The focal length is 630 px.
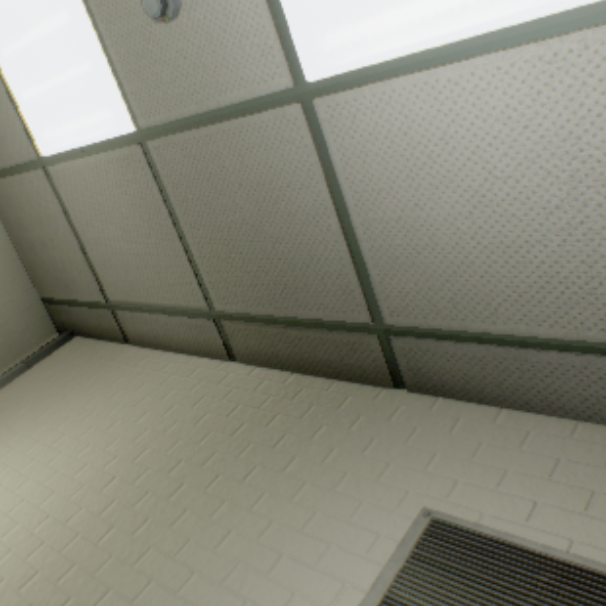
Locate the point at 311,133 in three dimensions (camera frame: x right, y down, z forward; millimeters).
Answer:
(19, -630, 2301)

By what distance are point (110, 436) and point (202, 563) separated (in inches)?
43.8

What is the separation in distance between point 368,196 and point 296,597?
1.34 meters

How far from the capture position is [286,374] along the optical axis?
314 centimetres

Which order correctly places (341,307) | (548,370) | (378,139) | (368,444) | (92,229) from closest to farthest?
(378,139) < (548,370) < (368,444) < (341,307) < (92,229)

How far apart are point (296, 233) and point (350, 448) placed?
876mm

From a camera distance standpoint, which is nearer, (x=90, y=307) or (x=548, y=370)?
(x=548, y=370)

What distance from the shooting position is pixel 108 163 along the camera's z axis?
310cm

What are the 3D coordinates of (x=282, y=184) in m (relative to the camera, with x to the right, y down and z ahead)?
(-0.10, -0.48, 2.50)

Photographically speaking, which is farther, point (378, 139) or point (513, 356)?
point (513, 356)

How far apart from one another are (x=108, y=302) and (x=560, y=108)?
2928 mm

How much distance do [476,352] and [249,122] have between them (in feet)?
3.97

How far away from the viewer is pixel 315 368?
3014 millimetres

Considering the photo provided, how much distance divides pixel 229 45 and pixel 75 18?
3.03 feet

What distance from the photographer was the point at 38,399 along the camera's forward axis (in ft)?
12.2

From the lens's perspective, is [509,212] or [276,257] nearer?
[509,212]

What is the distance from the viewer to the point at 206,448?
279 cm

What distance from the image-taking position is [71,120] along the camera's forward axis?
309 cm

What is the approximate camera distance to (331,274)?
8.61 ft

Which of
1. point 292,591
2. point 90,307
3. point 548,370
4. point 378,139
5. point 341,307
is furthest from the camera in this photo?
point 90,307

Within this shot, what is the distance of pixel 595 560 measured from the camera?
1.87 m

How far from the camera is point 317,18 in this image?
202 cm

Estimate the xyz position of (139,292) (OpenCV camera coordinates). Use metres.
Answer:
(-0.98, -0.07, 3.60)
